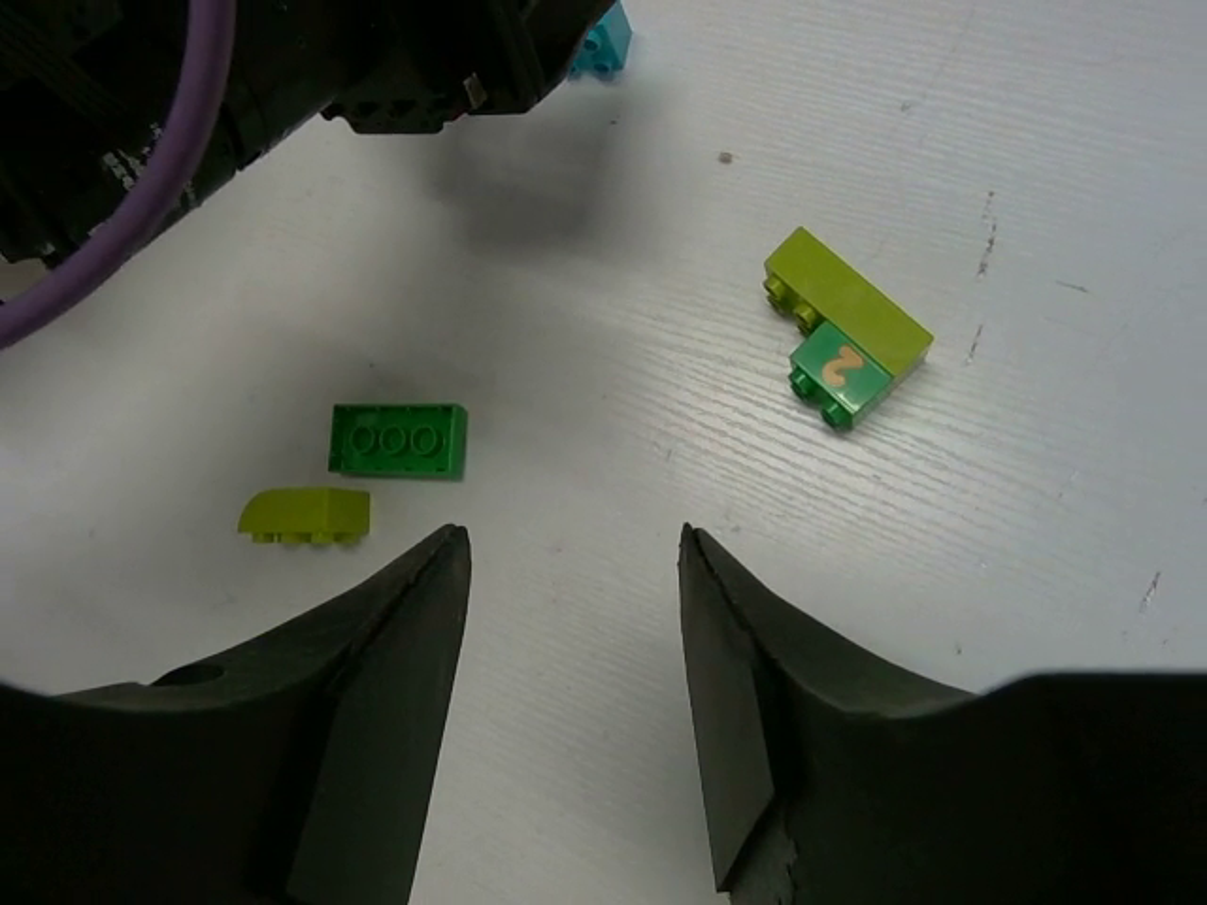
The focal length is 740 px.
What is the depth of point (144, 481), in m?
0.387
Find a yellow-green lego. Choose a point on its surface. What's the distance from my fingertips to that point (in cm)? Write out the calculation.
Where the fingertips would meet: pixel (572, 546), depth ≈ 14.9 cm
Yellow-green lego: pixel (287, 513), depth ≈ 32.1 cm
Forward = object depth − fingertip depth = 32.1 − 14.9 = 17.2 cm
Right of the fingertips ≈ -13.2 cm
Down from the fingertips ≈ 0.5 cm
Total distance = √(forward² + right² + down²) = √(17.2² + (-13.2)² + 0.5²) = 21.7 cm
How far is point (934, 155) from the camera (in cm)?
28.9
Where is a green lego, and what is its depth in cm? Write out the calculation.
Location: (380, 442)
Opposite edges: (397, 406), (397, 476)
Size in pixels = 476 − 406 = 70 px
Physical size ≈ 3.2 cm
Depth = focal length × physical size ÷ size in pixels = 740 × 3.2 ÷ 70 = 33.8 cm
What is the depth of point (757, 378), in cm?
29.9
